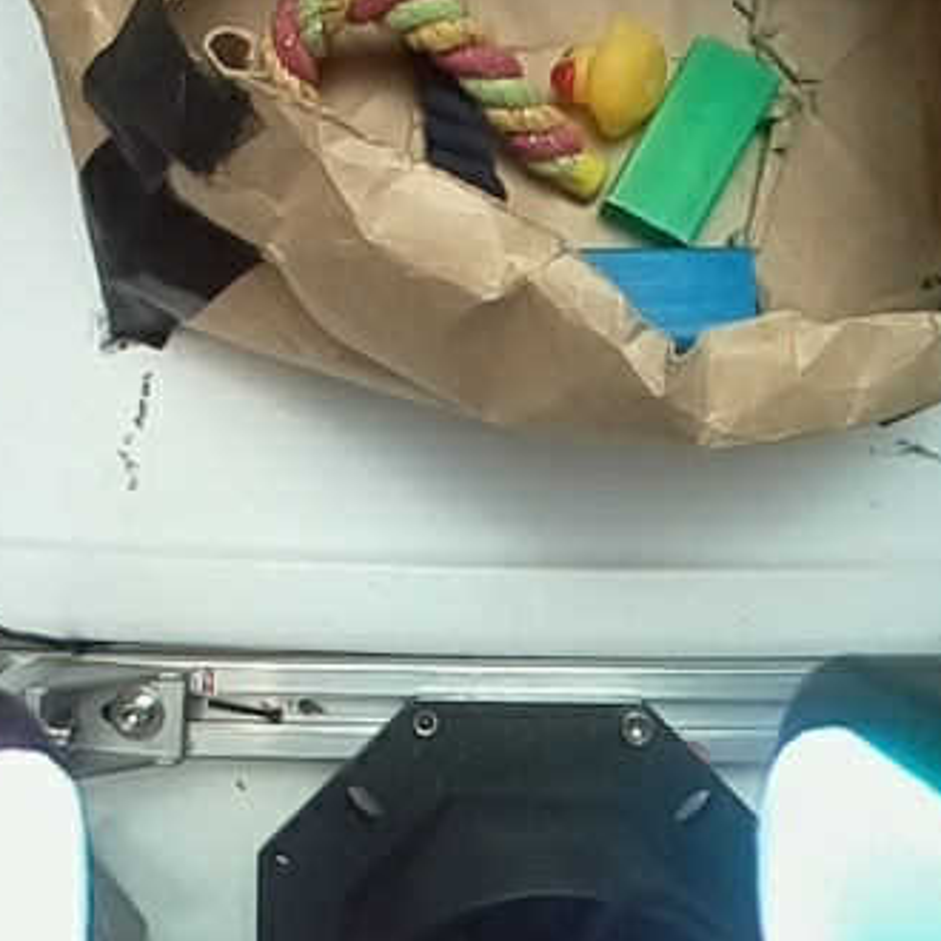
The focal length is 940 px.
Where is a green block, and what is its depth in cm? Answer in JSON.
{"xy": [694, 144], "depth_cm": 27.7}
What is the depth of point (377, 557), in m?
0.28
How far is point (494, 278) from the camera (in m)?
0.17
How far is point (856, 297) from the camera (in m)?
0.28
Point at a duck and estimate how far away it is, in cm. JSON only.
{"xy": [614, 75], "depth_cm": 27.3}
